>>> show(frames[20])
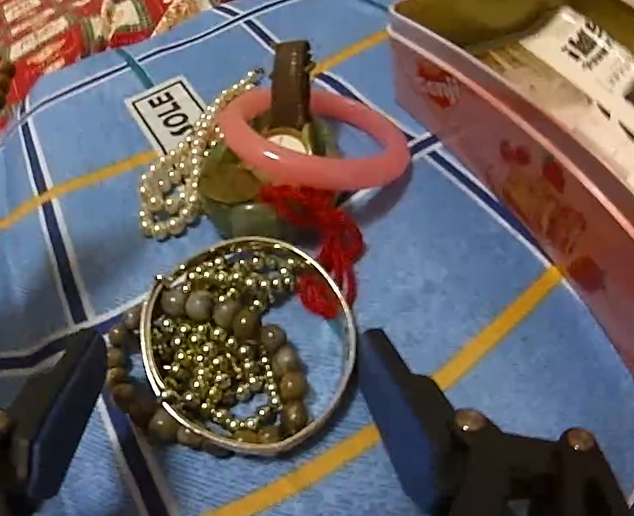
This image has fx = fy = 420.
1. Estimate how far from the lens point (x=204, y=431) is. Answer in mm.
It's 104 millimeters away.
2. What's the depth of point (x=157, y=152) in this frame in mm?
About 187 millimeters from the camera.
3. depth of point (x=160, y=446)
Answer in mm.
I'd estimate 109 millimeters.
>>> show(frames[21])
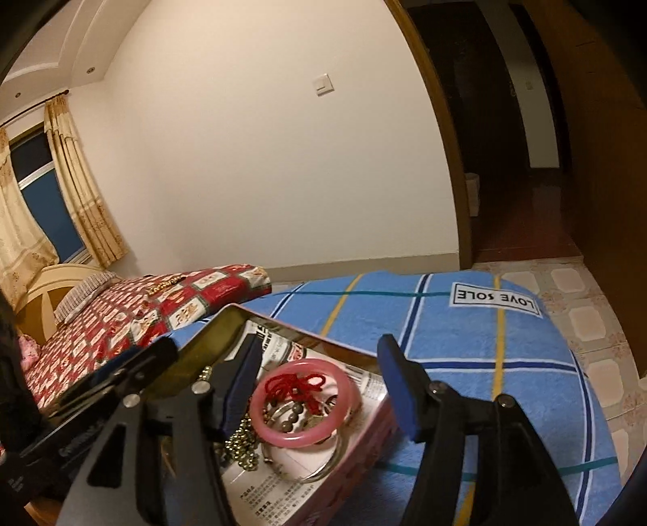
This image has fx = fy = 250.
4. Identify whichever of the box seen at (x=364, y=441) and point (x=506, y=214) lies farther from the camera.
Point (x=506, y=214) is the farther one.
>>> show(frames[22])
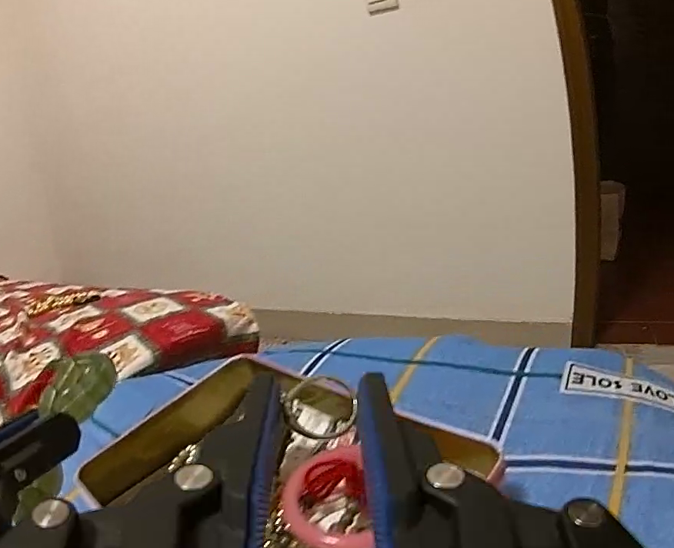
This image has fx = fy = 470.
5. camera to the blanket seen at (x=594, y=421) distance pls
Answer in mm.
Depth: 243 millimeters.
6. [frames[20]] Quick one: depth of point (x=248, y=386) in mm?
Roughly 116 millimeters from the viewpoint.
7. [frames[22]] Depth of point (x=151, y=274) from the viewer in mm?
Estimated at 1871 millimeters.
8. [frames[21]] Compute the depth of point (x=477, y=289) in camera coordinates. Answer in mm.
Around 196 millimeters.
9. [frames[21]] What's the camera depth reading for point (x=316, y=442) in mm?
Depth: 133 millimeters.
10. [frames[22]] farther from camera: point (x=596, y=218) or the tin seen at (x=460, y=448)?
Point (x=596, y=218), by depth.
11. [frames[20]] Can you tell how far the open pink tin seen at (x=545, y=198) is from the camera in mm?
It's roughly 130 millimeters from the lens.
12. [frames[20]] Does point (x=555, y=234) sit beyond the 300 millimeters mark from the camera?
No.
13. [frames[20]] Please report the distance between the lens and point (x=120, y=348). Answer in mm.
Close to 121 millimeters.
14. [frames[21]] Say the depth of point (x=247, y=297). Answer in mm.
The camera is 514 millimeters from point (x=247, y=297).
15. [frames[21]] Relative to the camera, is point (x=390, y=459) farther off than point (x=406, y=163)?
No.
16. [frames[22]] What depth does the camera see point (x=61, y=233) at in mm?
Maybe 2045 millimeters.
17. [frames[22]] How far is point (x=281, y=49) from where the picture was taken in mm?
The camera is 1243 millimeters from point (x=281, y=49).
